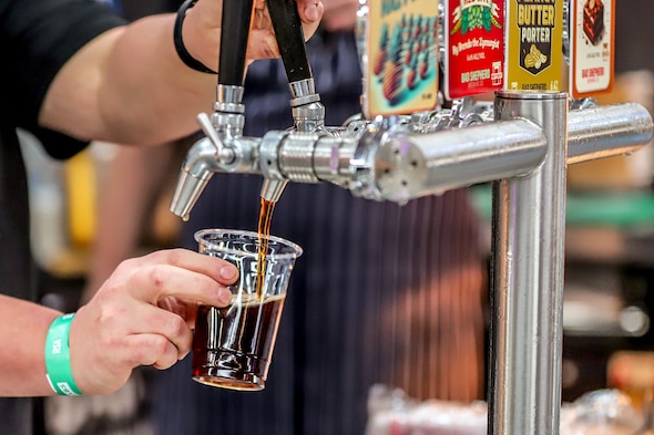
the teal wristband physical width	0.02 m.
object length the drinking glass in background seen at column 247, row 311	0.11 m.
